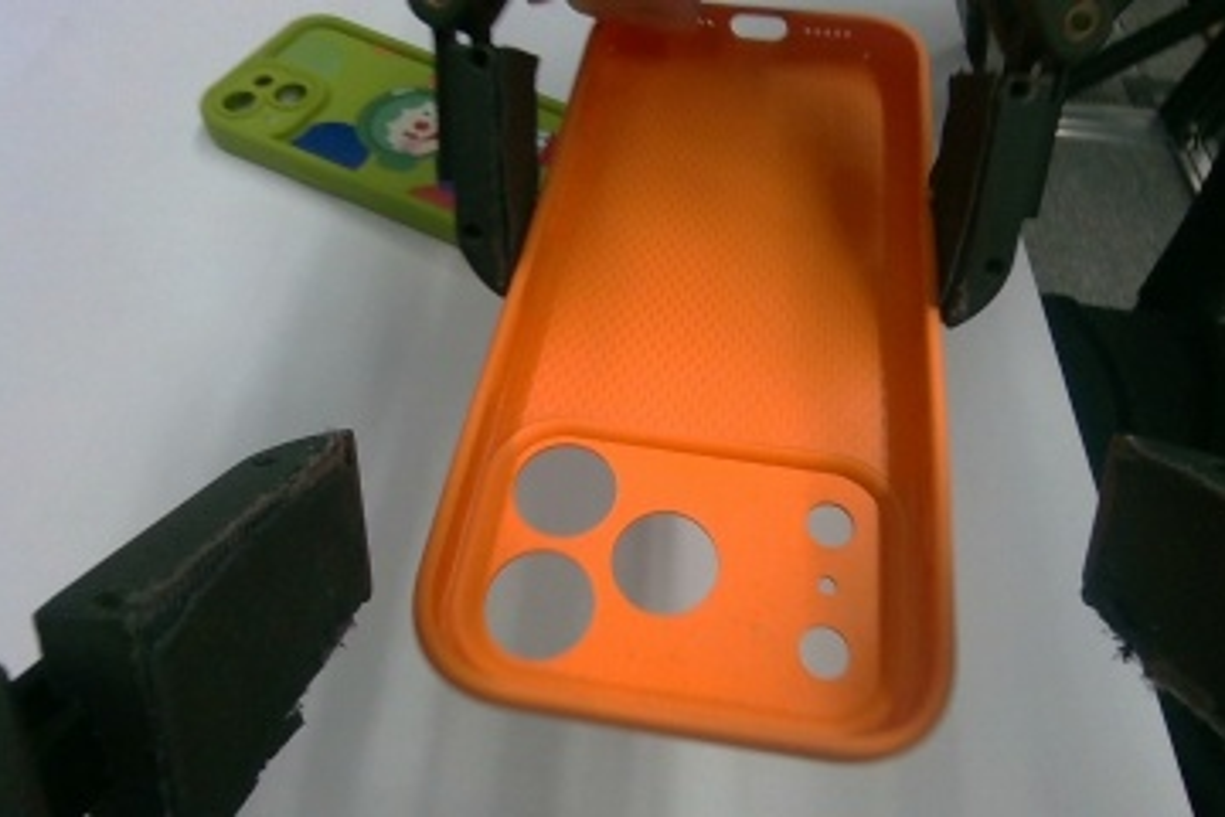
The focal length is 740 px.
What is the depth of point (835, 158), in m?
0.156
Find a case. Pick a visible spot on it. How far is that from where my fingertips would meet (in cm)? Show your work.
Where the fingertips would meet: pixel (723, 457), depth ~ 11.4 cm
Case: pixel (706, 423), depth ~ 12.9 cm
Ahead = object depth - fingertip depth = 12.9 - 11.4 = 1.5 cm
Right of the fingertips ~ -0.2 cm
Down from the fingertips ~ -0.5 cm
Straight-line distance = sqrt(ahead**2 + right**2 + down**2) = sqrt(1.5**2 + (-0.2)**2 + (-0.5)**2) = 1.6 cm
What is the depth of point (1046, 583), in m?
0.227
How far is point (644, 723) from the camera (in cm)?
9.8
